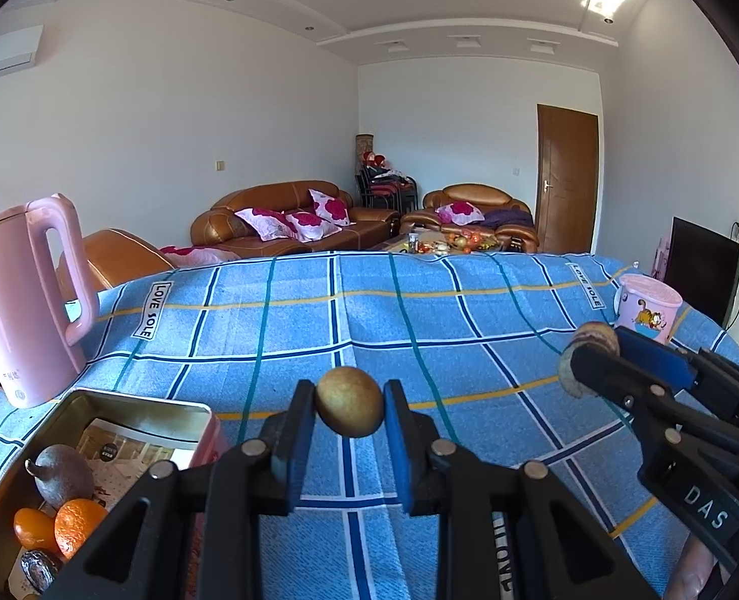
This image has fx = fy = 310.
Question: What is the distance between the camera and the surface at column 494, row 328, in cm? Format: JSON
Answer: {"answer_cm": 33.6}

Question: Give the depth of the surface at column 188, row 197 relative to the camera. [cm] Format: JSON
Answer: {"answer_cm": 211.3}

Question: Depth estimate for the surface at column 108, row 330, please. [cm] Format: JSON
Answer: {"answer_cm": 29.8}

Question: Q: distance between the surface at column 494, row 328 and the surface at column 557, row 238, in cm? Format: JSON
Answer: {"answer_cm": 417.6}

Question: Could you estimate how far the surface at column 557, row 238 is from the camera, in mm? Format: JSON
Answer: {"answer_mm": 3608}

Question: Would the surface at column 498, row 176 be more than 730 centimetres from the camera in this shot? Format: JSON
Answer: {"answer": false}

